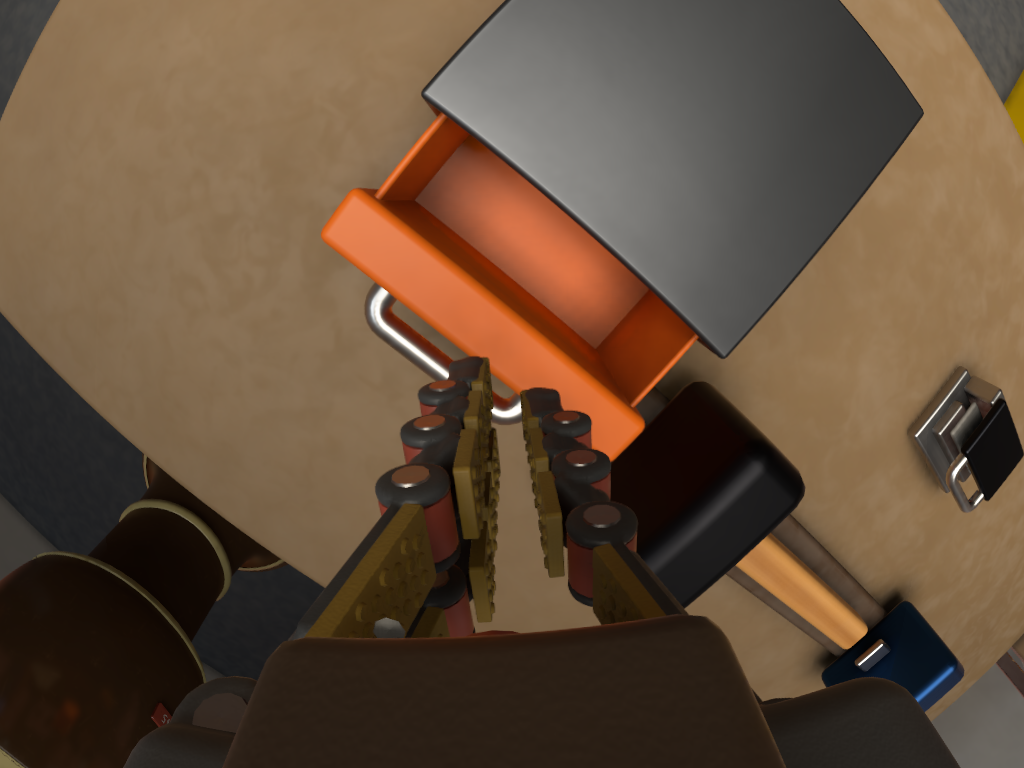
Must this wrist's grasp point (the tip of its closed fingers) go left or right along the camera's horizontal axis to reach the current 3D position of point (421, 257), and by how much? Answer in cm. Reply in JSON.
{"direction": "left", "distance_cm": 3.8}

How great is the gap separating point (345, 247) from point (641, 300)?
0.656ft

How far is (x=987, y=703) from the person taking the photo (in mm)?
1145

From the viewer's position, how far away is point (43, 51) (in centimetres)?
26.8

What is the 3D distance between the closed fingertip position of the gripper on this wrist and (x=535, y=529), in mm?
278

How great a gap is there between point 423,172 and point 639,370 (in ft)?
0.52

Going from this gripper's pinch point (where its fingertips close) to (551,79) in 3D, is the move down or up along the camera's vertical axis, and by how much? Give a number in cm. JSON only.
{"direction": "up", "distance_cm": 14.0}

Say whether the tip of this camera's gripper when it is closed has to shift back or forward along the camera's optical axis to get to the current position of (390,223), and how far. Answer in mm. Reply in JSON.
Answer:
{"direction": "forward", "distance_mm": 51}

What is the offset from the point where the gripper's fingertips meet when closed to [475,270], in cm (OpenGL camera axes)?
(-1.7, 7.2, -8.4)

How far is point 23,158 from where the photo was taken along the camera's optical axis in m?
0.30

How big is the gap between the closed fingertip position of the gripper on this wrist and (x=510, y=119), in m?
0.13

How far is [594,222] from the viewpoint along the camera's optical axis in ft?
0.69

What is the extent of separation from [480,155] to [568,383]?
165 millimetres

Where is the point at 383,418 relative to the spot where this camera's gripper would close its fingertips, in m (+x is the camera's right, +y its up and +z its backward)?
(-0.095, -0.009, -0.221)

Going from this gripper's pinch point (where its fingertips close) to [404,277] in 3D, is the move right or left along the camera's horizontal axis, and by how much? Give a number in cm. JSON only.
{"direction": "left", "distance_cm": 4.6}

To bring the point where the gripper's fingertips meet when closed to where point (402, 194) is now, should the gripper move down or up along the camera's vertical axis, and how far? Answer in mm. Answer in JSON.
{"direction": "up", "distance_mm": 117}

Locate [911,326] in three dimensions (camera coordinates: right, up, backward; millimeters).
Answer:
(352, 51, -373)

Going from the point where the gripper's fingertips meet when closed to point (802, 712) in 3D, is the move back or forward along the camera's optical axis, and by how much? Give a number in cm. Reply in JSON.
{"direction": "back", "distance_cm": 12.8}

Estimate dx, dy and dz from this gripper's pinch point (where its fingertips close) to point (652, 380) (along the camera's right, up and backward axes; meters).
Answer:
(0.071, 0.019, -0.089)

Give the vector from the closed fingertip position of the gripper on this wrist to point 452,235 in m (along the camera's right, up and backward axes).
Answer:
(-0.034, 0.105, -0.136)
